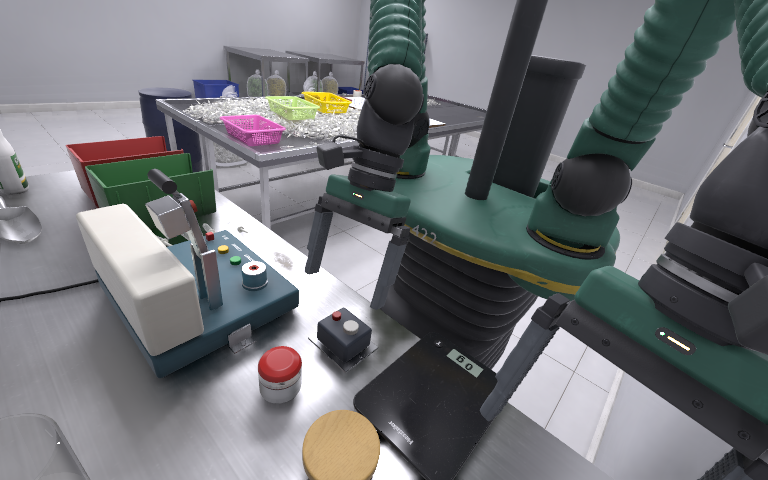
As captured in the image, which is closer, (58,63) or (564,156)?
(58,63)

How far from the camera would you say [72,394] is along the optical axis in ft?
1.583

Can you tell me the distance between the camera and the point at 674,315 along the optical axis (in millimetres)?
196

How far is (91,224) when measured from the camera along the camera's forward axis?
55.1cm

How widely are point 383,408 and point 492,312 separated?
1.115 feet

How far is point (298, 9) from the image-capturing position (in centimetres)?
620.4

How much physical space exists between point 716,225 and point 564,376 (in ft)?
6.313

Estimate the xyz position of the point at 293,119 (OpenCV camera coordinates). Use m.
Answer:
(-0.591, -0.786, 2.264)

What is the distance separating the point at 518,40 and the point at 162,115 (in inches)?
118.09

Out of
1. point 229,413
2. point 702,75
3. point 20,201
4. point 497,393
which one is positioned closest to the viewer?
point 497,393

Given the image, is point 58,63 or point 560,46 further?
point 560,46

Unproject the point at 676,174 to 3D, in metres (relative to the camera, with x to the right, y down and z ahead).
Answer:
(3.902, -0.874, 4.629)

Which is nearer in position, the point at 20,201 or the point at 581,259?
the point at 581,259

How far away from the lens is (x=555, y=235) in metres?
0.606

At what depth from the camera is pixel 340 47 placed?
7189 millimetres

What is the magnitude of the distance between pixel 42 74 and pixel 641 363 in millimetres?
6253

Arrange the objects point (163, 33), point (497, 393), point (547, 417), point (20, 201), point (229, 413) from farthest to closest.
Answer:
point (163, 33) → point (547, 417) → point (20, 201) → point (229, 413) → point (497, 393)

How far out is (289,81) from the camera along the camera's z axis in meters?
6.543

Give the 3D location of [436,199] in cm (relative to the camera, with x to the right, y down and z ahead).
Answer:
(10.6, -8.2, 70.1)

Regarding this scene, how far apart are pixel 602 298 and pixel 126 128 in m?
5.367

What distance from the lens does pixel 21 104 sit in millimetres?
4196

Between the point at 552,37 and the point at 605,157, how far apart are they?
18.974 ft

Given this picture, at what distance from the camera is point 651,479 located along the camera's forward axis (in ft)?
2.521
